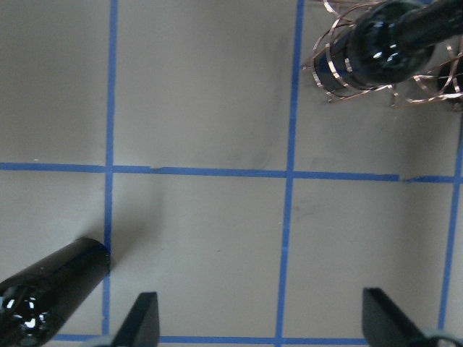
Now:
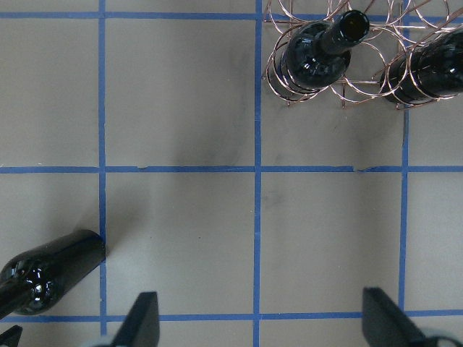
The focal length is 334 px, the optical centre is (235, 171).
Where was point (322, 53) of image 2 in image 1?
[404, 40]
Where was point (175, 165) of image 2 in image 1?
[194, 166]
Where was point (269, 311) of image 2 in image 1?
[293, 335]
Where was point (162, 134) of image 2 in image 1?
[180, 130]
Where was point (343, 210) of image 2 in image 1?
[384, 224]
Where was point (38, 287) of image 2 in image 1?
[31, 321]
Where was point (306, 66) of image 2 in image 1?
[377, 55]
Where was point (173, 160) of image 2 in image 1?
[192, 160]
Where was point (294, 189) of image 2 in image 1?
[331, 198]
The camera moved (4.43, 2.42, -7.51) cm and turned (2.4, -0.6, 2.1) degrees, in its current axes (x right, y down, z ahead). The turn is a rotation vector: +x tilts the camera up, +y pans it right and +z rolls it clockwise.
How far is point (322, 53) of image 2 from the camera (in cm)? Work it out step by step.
Same point in image 1: (404, 40)
Lens distortion: small
With the camera's turn undone = (404, 40) rotated by (-2.4, 0.6, -2.1) degrees = (401, 49)
Parallax in x = 401 - 322 = 79 px
Pixels from centre = 401 - 235 = 166 px
Depth = (focal length * move right - pixels from centre * move ahead) / parallax = (334 * 4.43 - 166 * (-7.51)) / 79 = (1479.62 - (-1246.66)) / 79 = 2726.28 / 79 = 34.5 cm
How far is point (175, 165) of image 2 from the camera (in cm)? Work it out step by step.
Same point in image 1: (194, 166)
Lens distortion: small
With the camera's turn undone = (194, 166) rotated by (-2.4, 0.6, -2.1) degrees = (198, 181)
Parallax in x = 198 - 175 = 23 px
Pixels from centre = 198 - 235 = -37 px
Depth = (focal length * move right - pixels from centre * move ahead) / parallax = (334 * 4.43 - (-37) * (-7.51)) / 23 = (1479.62 - 277.87) / 23 = 1201.75 / 23 = 52.2 cm
